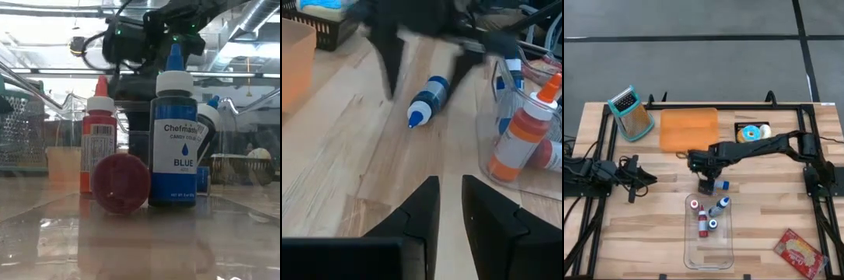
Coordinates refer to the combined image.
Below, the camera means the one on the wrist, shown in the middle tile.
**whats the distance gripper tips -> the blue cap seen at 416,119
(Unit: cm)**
Estimated at 20.5 centimetres.

